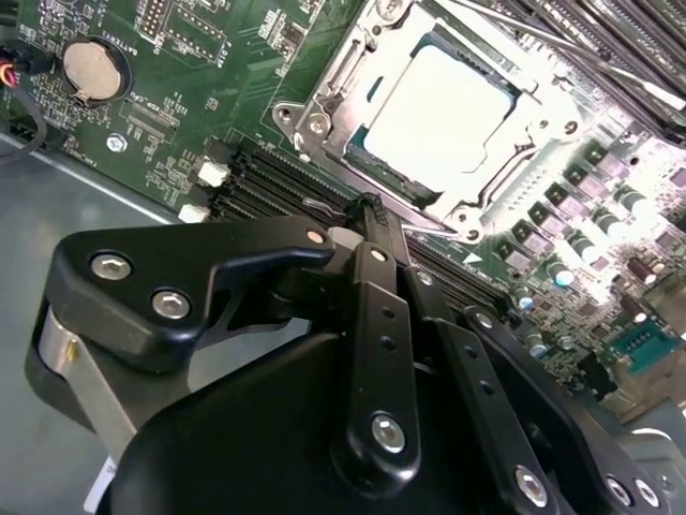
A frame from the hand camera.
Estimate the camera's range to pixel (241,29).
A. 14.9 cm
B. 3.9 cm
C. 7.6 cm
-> A
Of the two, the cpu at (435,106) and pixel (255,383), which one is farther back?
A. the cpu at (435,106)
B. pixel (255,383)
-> A
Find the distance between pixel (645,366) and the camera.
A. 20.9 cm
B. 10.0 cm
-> A
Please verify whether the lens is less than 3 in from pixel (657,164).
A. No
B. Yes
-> A
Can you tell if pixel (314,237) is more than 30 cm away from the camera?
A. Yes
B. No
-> B
